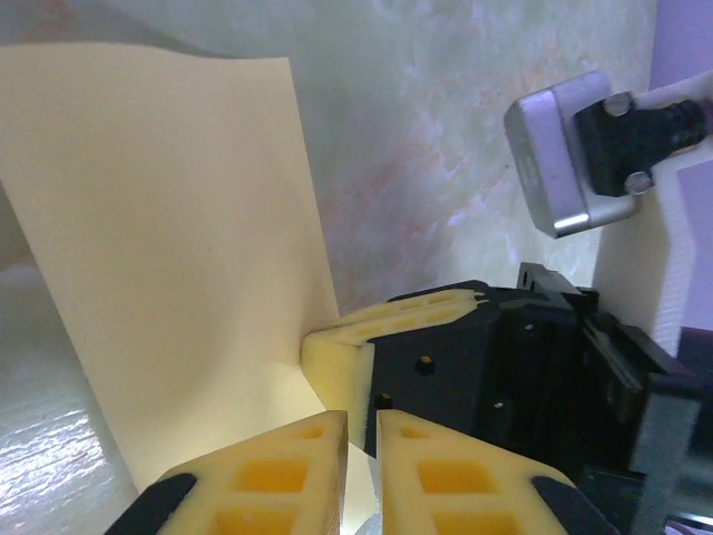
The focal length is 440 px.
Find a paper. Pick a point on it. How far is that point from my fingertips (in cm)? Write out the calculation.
Where the fingertips would meet: pixel (361, 404), depth ≈ 9.5 cm
Paper: pixel (154, 169), depth ≈ 11.6 cm
Forward = object depth − fingertip depth = 11.6 − 9.5 = 2.1 cm
Right of the fingertips ≈ -5.5 cm
Down from the fingertips ≈ -5.6 cm
Straight-line distance = √(forward² + right² + down²) = √(2.1² + (-5.5)² + (-5.6)²) = 8.1 cm
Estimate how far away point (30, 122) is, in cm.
9.5
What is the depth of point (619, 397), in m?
0.10
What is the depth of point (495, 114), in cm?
24.1
